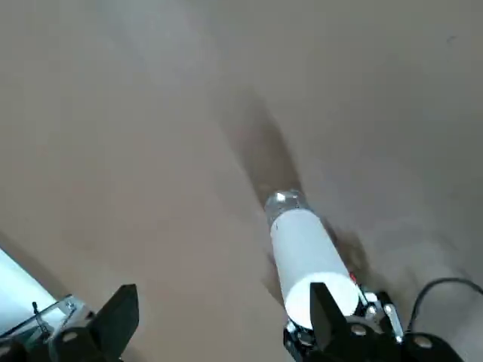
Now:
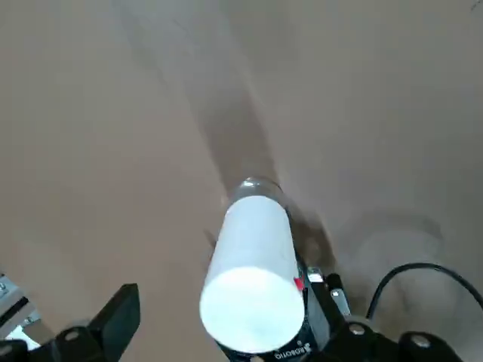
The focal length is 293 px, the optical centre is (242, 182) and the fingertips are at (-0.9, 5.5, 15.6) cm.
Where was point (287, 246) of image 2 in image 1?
[335, 254]
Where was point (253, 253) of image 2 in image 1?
[316, 260]
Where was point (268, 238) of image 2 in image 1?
[321, 247]
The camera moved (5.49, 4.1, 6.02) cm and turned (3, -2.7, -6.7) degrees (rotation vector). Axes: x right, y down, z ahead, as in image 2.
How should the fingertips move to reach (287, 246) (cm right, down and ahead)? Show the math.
Same point in image 1: (335, 254)
Lens distortion: small
Without the rotation = (335, 254) rotated by (-3, 2.7, 6.7) degrees = (342, 283)
Parallax in x = 342 - 287 = 55 px
Pixels from centre = 342 - 242 = 100 px
Depth = (focal length * move right - pixels from centre * move ahead) / parallax = (293 * 5.49 - 100 * 6.02) / 55 = (1608.57 - 602) / 55 = 1006.57 / 55 = 18.3 cm
Right of the camera = (x - centre x) * depth / focal length = (287 - 242) * 18.3 / 293 = 2.8 cm
Down from the camera = (y - centre y) * depth / focal length = (246 - 182) * 18.3 / 293 = 4.0 cm
Offset = (right, down, depth) - fingertips = (2.8, 4.0, 18.3) - (-0.9, 5.5, 15.6) = (3.7, -1.5, 2.7) cm
Would closing now pinch that exact spot? no
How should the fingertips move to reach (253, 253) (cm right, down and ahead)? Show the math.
Same point in image 1: (316, 260)
Lens distortion: small
Without the rotation = (316, 260) rotated by (-3, 2.7, 6.7) degrees = (321, 287)
Parallax in x = 321 - 253 = 68 px
Pixels from centre = 321 - 242 = 79 px
Depth = (focal length * move right - pixels from centre * move ahead) / parallax = (293 * 5.49 - 79 * 6.02) / 68 = (1608.57 - 475.58) / 68 = 1132.99 / 68 = 16.7 cm
Right of the camera = (x - centre x) * depth / focal length = (253 - 242) * 16.7 / 293 = 0.6 cm
Down from the camera = (y - centre y) * depth / focal length = (253 - 182) * 16.7 / 293 = 4.0 cm
Offset = (right, down, depth) - fingertips = (0.6, 4.0, 16.7) - (-0.9, 5.5, 15.6) = (1.5, -1.5, 1.1) cm
Would closing now pinch that exact spot? maybe
